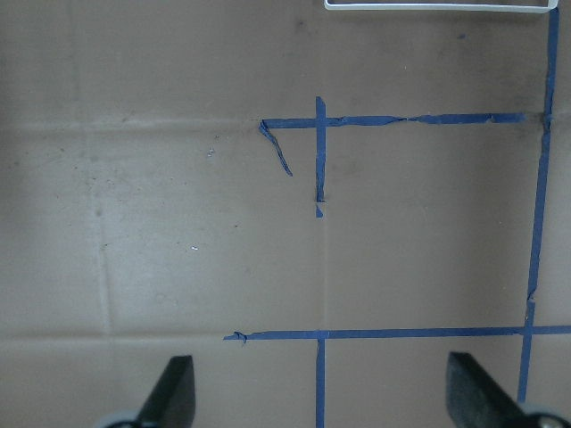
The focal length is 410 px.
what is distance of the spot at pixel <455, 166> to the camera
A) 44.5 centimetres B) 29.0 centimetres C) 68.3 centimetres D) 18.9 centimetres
A)
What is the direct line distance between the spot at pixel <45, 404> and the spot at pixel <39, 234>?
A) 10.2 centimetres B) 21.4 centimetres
B)
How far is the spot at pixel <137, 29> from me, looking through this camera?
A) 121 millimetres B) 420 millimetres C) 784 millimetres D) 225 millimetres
B)
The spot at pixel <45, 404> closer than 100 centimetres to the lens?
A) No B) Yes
B)
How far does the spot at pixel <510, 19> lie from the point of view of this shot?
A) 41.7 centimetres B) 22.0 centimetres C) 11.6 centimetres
A)
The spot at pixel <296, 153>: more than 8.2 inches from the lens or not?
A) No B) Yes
B)
